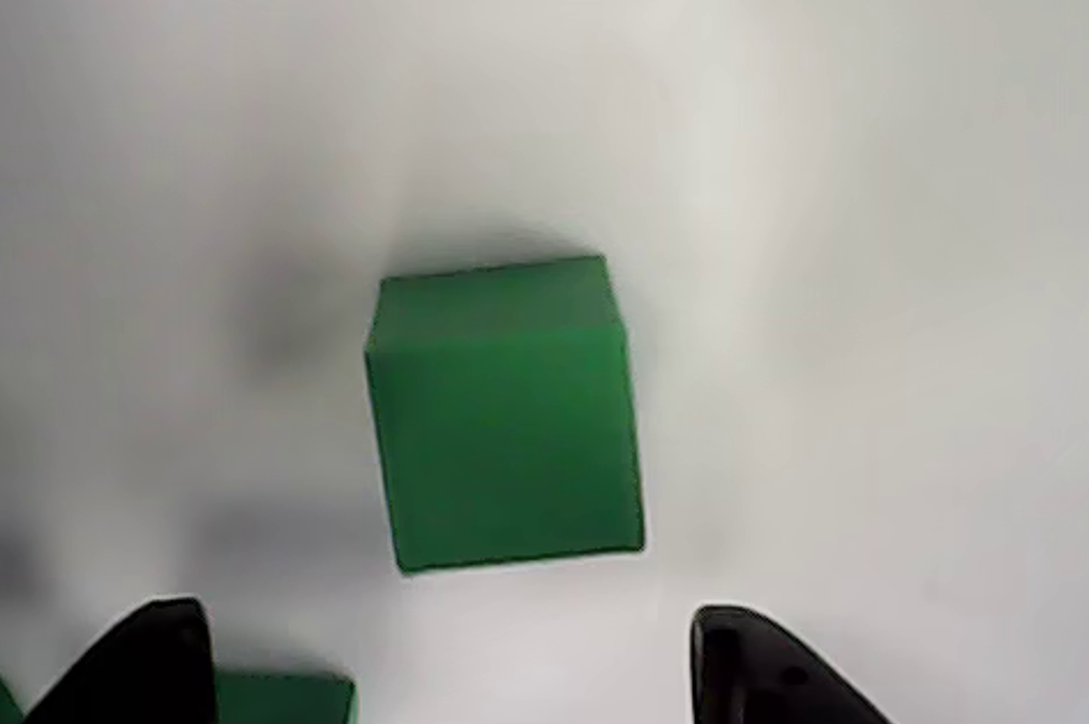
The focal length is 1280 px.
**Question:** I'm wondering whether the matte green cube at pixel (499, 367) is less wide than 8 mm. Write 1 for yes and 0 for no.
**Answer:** 0

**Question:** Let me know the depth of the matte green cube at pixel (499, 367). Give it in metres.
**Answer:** About 0.100 m.

